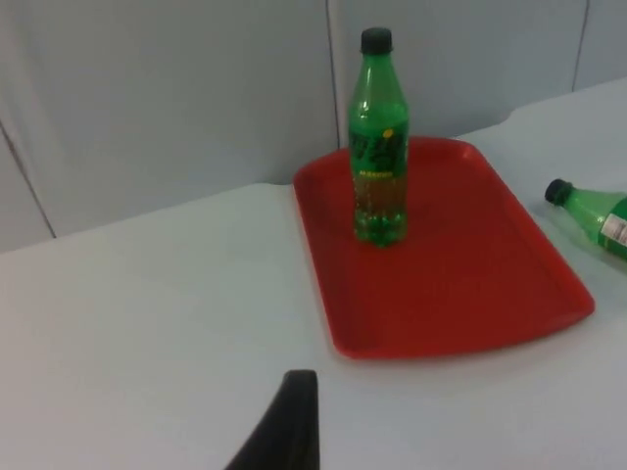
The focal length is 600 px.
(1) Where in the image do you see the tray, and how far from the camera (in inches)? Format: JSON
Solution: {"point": [470, 284], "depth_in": 24.7}
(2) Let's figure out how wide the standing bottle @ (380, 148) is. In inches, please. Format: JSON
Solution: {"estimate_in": 2.3}
